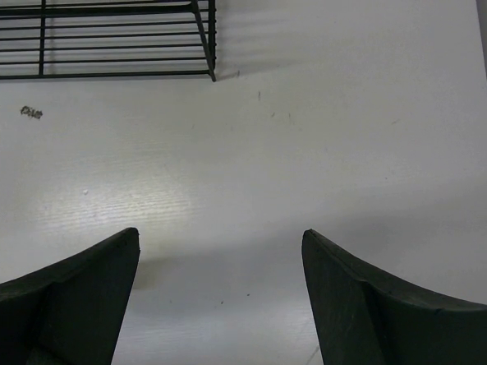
(1) would 0.2 m of forward travel leave the gripper short of the rack at x=46, y=39
Yes or no?
Solution: yes
(2) Which direction, left or right, aligns the end effector with the rack at x=46, y=39?
Solution: Left.
